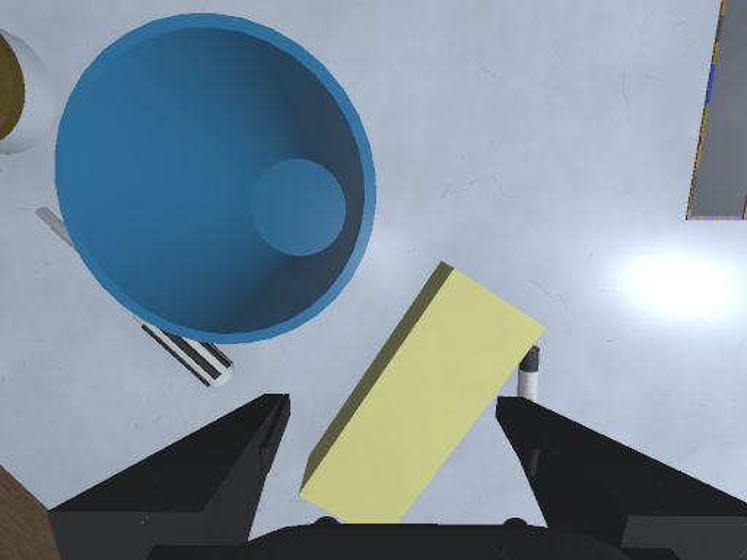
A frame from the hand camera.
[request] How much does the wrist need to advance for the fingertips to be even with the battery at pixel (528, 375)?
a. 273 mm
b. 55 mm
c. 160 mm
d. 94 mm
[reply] b. 55 mm
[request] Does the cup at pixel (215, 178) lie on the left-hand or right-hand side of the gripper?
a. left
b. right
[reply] a. left
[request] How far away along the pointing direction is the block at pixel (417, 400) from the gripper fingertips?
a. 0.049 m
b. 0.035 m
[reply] b. 0.035 m
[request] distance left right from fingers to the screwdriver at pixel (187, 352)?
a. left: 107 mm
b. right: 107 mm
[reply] a. left: 107 mm
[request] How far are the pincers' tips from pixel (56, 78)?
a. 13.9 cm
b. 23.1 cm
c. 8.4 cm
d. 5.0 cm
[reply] b. 23.1 cm
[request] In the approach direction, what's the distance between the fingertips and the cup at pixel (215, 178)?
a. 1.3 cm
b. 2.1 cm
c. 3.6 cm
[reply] c. 3.6 cm
